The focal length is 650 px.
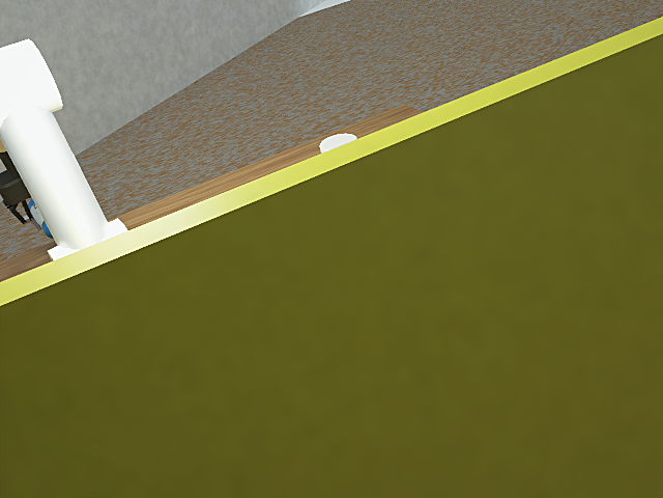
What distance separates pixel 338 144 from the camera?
1335mm

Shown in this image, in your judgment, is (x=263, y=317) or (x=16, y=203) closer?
(x=263, y=317)

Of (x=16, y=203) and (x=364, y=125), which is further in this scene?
(x=364, y=125)

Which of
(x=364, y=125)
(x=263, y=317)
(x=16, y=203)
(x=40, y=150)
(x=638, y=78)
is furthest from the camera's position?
(x=364, y=125)

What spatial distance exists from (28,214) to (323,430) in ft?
3.696

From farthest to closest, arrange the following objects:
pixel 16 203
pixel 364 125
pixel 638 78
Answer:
pixel 364 125 > pixel 16 203 > pixel 638 78

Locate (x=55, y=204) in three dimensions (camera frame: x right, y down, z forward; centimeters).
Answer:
(-39.6, -6.3, 93.8)

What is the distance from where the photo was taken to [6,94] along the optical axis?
2.901 feet

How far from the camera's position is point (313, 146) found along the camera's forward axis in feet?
5.293

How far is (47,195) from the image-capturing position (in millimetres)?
934

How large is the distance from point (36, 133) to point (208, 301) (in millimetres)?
737

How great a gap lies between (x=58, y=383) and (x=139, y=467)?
0.066 m

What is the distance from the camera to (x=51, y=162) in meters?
0.926

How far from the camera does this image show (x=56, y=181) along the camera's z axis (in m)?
0.932

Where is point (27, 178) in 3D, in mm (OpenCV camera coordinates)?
(-434, -100, 932)

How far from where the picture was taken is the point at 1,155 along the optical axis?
3.894ft

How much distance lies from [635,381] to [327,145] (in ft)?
3.067

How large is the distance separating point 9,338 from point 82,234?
28.81 inches

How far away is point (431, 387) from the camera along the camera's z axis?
1.283 feet

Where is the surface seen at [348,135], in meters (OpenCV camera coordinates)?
(0.036, -0.237, 1.364)

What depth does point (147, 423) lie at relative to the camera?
0.310 m

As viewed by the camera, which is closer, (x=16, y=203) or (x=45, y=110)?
(x=45, y=110)

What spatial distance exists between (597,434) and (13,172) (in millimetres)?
1111
